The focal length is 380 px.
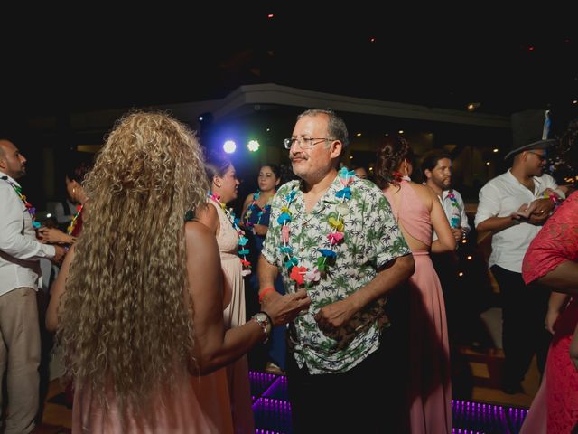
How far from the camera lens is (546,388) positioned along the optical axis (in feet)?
4.90

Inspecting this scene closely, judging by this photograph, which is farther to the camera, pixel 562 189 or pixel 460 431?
pixel 562 189

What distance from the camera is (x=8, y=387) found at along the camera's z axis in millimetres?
2477

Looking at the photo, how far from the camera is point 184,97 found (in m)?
10.7

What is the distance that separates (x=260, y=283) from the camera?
2006 mm

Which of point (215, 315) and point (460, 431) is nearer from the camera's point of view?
point (215, 315)

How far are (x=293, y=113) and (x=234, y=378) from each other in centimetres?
876

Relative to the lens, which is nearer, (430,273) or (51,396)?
(430,273)

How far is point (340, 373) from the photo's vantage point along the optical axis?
1.77 meters

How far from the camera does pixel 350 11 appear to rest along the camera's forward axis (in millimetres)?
5777

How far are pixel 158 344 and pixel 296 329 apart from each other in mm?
916

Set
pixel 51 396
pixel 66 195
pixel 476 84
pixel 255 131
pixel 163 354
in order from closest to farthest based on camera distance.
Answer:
pixel 163 354 < pixel 51 396 < pixel 66 195 < pixel 476 84 < pixel 255 131

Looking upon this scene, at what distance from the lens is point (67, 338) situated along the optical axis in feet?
3.75

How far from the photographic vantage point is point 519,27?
4992mm

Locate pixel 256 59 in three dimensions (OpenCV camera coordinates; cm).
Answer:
(-75, -370, 902)

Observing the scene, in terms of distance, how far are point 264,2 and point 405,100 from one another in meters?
5.96

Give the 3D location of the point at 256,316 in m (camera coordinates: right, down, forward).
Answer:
(-0.11, 0.33, 1.29)

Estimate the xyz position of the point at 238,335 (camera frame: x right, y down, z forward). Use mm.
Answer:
(-153, 363, 1176)

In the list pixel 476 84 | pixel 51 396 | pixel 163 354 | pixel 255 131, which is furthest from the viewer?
pixel 255 131

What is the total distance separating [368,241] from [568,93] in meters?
2.47

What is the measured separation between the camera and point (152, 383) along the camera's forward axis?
3.56ft

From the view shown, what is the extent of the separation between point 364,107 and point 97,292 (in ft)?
32.6

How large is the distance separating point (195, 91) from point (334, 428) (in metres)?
10.0
